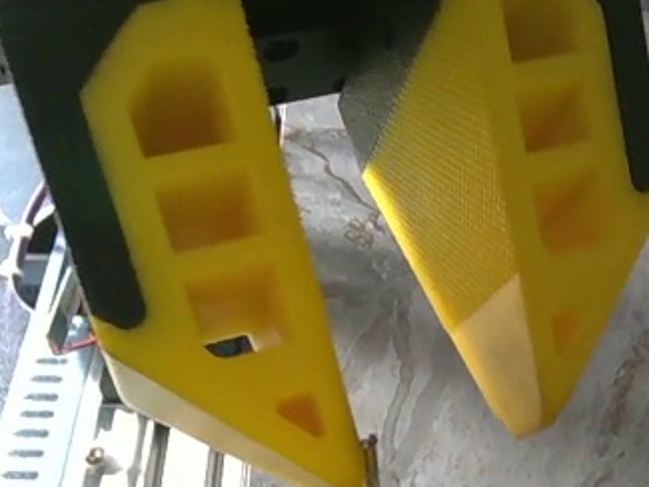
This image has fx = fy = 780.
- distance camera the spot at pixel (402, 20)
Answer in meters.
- 0.120 m
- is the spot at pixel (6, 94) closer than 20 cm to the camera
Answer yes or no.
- no
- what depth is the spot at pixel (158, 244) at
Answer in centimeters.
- 8.9 cm
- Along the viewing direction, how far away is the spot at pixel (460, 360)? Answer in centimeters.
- 42.2 cm
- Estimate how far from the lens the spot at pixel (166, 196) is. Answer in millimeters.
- 91 mm
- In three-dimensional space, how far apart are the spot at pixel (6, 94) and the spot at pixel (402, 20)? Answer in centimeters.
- 50.5 cm
